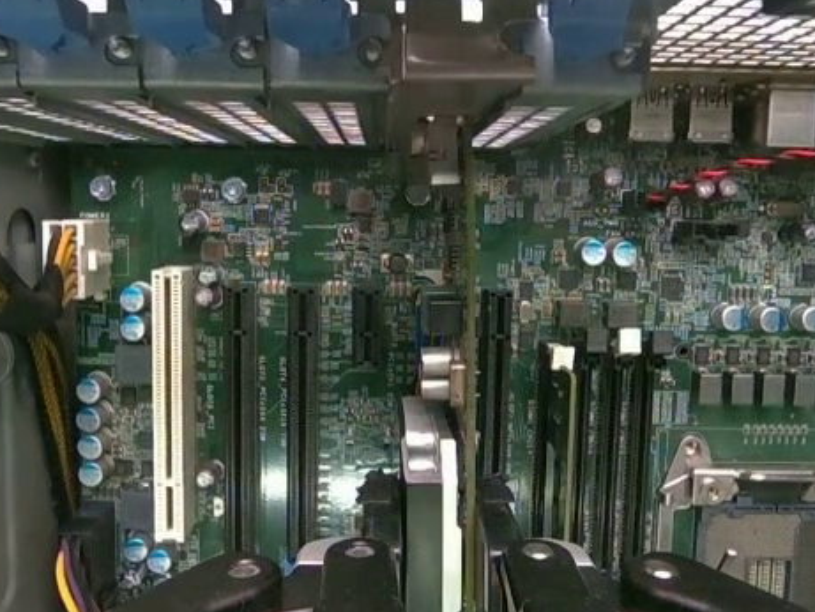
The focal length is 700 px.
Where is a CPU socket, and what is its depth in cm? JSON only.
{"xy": [761, 517], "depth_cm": 23.1}
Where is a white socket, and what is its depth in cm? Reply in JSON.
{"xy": [163, 404], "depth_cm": 21.5}
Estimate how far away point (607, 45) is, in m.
0.107
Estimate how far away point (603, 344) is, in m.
0.211
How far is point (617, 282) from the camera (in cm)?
22.6
